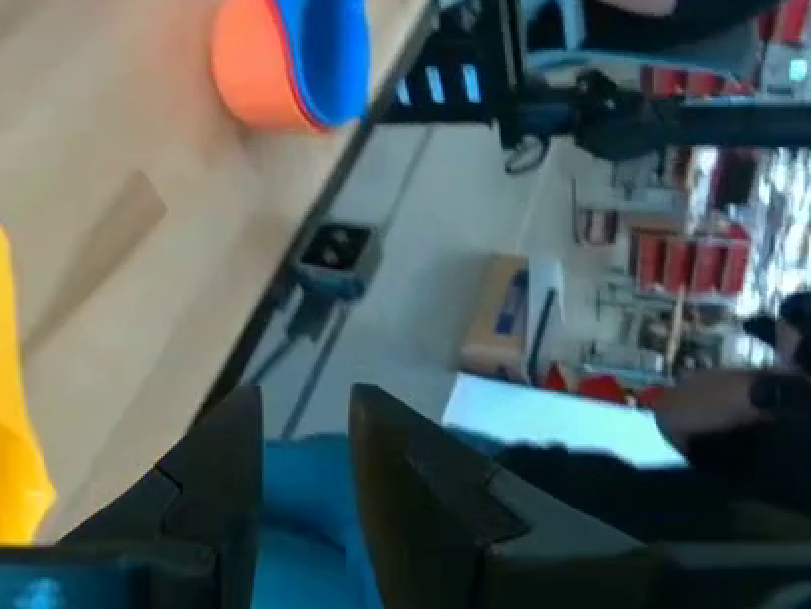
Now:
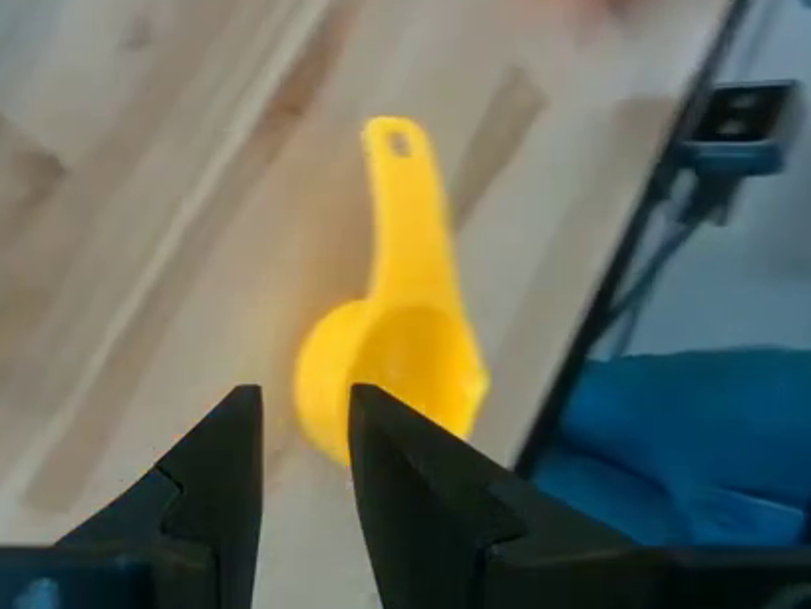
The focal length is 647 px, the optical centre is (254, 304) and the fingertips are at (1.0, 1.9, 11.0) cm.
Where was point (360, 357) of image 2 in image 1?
out of view
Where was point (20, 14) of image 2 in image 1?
out of view
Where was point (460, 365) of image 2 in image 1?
[27, 478]
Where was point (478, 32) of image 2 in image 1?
[99, 135]
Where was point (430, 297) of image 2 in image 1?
out of view
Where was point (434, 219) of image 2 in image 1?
[0, 325]
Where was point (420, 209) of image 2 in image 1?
out of view
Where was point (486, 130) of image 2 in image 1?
[103, 227]
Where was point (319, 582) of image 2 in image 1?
out of view
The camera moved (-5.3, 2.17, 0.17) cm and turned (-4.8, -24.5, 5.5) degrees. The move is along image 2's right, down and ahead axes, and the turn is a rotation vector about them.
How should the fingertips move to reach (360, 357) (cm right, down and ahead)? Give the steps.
Same point in image 1: out of view, so can't triangulate
Estimated depth ≈ 23.0 cm
Right of the camera = (x − centre x) × depth ÷ focal length = (360 − 254) × 23.0 ÷ 647 = 3.8 cm
Down from the camera = (y − centre y) × depth ÷ focal length = (357 − 304) × 23.0 ÷ 647 = 1.9 cm
From the fingertips = (right, down, depth) − fingertips = (3.8, 1.9, 23.0) − (1.0, 1.9, 11.0) = (2.8, 0.0, 12.0) cm
Would the fingertips close on that exact spot? no
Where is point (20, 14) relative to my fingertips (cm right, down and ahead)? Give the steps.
Same point in image 1: out of view, so can't triangulate
Estimated depth ≈ 18.9 cm
Right of the camera = (x − centre x) × depth ÷ focal length = (20 − 254) × 18.9 ÷ 647 = -6.8 cm
Down from the camera = (y − centre y) × depth ÷ focal length = (14 − 304) × 18.9 ÷ 647 = -8.5 cm
From the fingertips = (right, down, depth) − fingertips = (-6.8, -8.5, 18.9) − (1.0, 1.9, 11.0) = (-7.8, -10.4, 7.9) cm
Would the fingertips close on that exact spot? no
